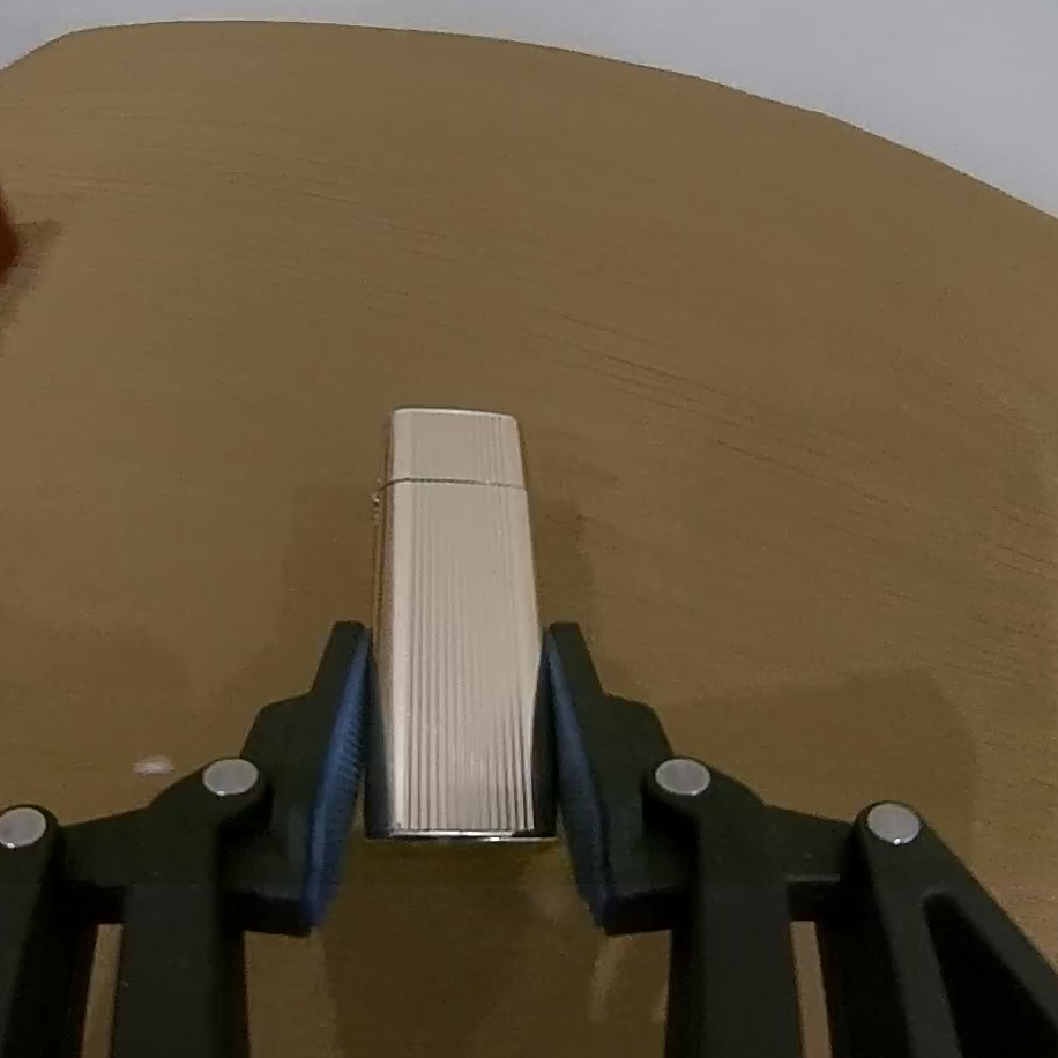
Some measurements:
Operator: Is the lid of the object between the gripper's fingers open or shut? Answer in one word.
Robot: Shut
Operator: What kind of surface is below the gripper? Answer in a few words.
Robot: A brown surface with a curved edge
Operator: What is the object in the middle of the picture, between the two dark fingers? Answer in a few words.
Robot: A ribbed metal lighter
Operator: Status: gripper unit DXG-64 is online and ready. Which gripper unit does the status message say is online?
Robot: The gripper unit that is online is DXG-64.
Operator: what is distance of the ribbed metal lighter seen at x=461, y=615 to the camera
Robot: 11.4 cm
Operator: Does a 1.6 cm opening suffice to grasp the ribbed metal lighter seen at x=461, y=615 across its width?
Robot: No
